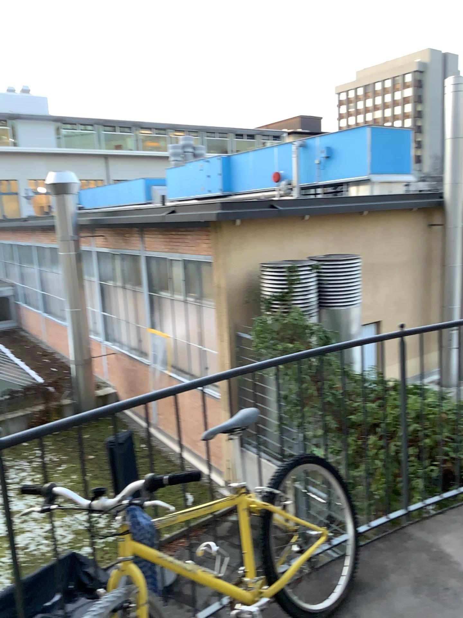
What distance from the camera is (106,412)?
1750 mm

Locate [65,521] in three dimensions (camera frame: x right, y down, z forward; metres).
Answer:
(-0.54, 0.71, 1.66)

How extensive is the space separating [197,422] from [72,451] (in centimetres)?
49

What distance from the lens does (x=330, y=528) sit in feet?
7.18

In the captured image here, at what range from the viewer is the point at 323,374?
234 cm

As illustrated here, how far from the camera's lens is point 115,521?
5.76 feet

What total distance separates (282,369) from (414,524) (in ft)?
3.90

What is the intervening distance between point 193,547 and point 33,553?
601 mm

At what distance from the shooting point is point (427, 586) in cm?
220

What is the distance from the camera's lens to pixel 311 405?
7.61 ft

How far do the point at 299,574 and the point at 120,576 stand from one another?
1.00m

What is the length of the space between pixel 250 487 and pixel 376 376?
90 centimetres

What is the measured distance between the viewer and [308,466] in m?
2.25

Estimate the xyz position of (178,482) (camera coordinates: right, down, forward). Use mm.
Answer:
(-145, 504, 1429)

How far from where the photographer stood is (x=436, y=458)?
2.79 m

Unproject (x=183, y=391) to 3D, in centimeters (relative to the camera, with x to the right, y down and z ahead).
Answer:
(-18, 34, 195)

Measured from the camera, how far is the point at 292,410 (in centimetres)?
226
